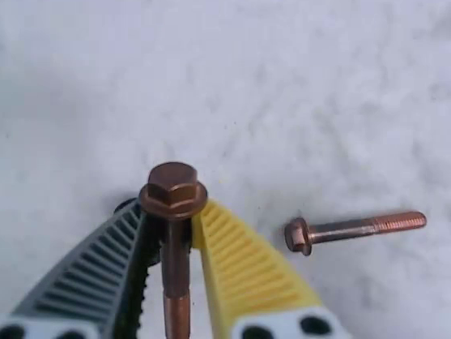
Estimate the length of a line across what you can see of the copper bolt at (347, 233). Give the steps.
True span: about 6.1 cm
Edge pixels: (285, 237), (398, 231)
Span in pixels = sqrt((398 - 285)^2 + (237 - 231)^2) = 113 px
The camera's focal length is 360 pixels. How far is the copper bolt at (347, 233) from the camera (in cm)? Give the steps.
Distance from the camera = focal length * true span / span in pixels = 360 * 6.1 / 113 = 19.4 cm
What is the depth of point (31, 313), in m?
0.08
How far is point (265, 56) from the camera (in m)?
0.17
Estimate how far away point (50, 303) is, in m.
0.08
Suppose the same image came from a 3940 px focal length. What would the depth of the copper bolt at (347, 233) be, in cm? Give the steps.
Distance from the camera = focal length * true span / span in pixels = 3940 * 6.1 / 113 = 212.7 cm
